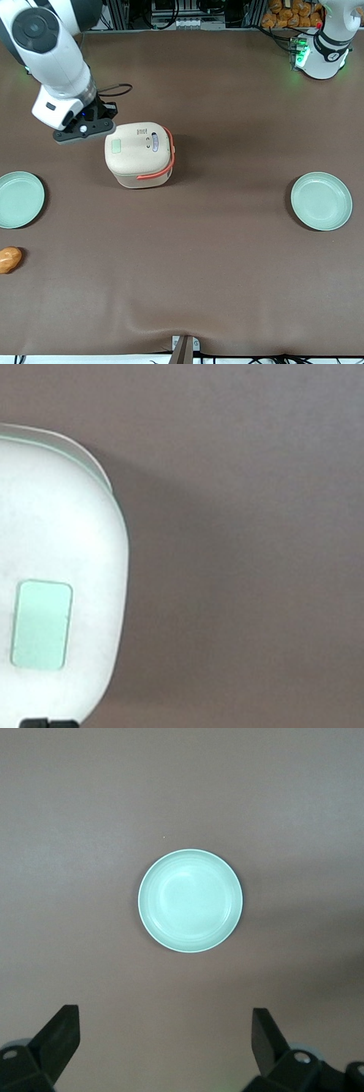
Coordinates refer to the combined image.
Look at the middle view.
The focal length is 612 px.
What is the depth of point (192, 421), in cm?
44.3
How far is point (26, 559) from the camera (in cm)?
27.8
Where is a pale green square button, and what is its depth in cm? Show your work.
Position in the image: (41, 624)
Edge pixels: (13, 622), (66, 628)
Span in the image = √((66 − 13)² + (628 − 622)²) = 53 px
Actual span ≈ 2.5 cm
Distance from the camera = focal length × actual span / span in the image = 612 × 2.5 / 53 = 28.9 cm
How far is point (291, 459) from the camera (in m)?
0.448
